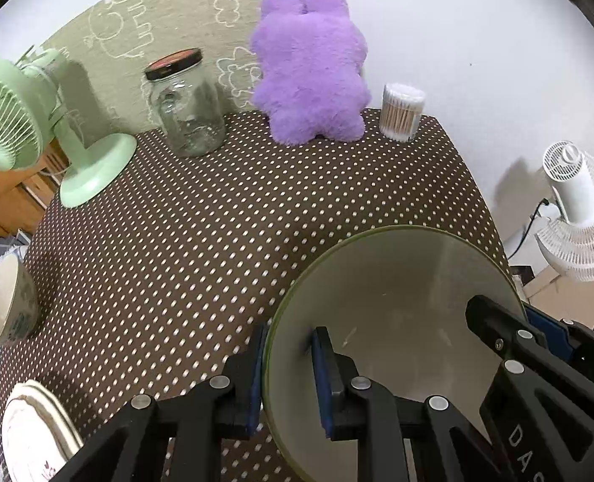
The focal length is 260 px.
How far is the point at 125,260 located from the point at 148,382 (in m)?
0.133

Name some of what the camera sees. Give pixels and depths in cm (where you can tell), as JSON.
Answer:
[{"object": "small patterned bowl", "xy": [9, 304]}, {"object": "purple plush toy", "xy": [310, 69], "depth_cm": 23.9}, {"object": "green desk fan", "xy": [32, 128]}, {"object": "dark lid", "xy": [174, 64], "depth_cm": 20.5}, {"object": "large green-rimmed bowl", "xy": [395, 292], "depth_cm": 12.5}]

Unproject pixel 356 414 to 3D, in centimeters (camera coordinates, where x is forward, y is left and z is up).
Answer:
(6.3, -1.8, -5.1)

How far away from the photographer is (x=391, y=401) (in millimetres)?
62

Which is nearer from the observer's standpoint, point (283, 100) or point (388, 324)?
point (388, 324)

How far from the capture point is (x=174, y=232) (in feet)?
0.820

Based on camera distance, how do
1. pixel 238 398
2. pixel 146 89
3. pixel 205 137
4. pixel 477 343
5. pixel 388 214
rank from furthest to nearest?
pixel 146 89 → pixel 205 137 → pixel 388 214 → pixel 477 343 → pixel 238 398

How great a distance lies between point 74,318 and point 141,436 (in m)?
0.259

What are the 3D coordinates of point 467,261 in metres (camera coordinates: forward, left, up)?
(0.107, -0.084, -0.008)

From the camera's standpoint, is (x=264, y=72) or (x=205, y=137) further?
(x=205, y=137)

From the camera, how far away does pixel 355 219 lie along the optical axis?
9.65 inches

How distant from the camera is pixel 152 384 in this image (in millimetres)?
167

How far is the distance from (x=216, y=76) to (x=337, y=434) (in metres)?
0.435

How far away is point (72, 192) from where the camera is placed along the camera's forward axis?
0.972ft

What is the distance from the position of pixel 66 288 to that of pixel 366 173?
1.263 feet

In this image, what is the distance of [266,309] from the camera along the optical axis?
0.202m

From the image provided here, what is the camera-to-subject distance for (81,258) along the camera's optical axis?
241mm

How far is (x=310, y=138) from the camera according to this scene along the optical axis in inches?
11.99
